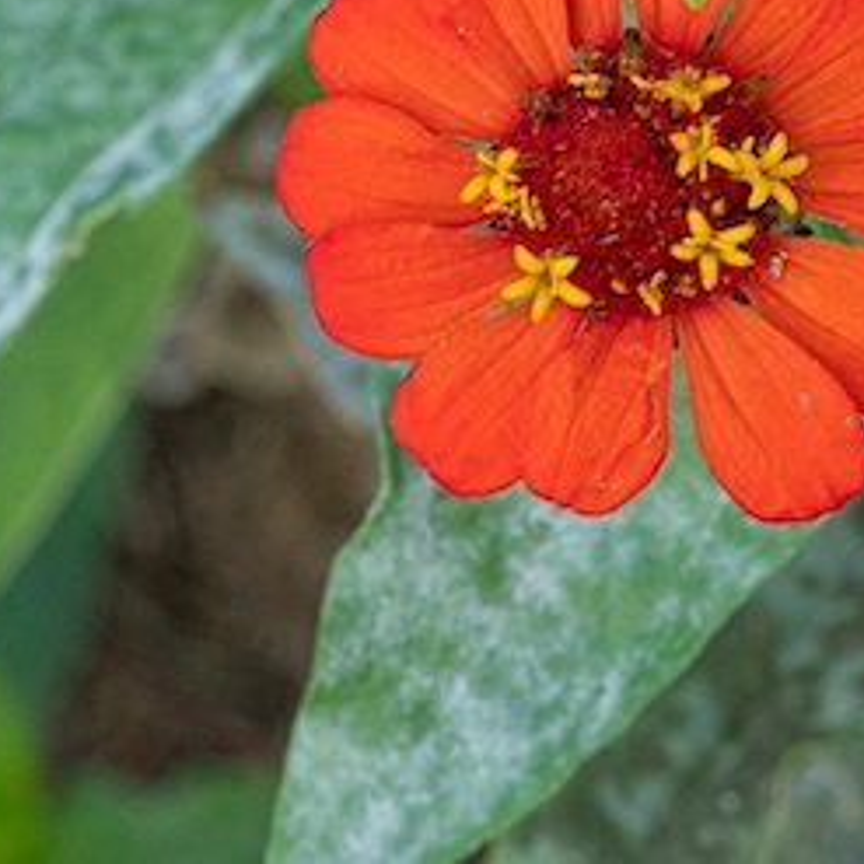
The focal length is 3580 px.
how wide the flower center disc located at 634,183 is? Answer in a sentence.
The width of the flower center disc located at 634,183 is 2.1 cm.
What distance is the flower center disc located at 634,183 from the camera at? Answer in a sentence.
In this image, the depth of the flower center disc located at 634,183 is roughly 24.2 cm.
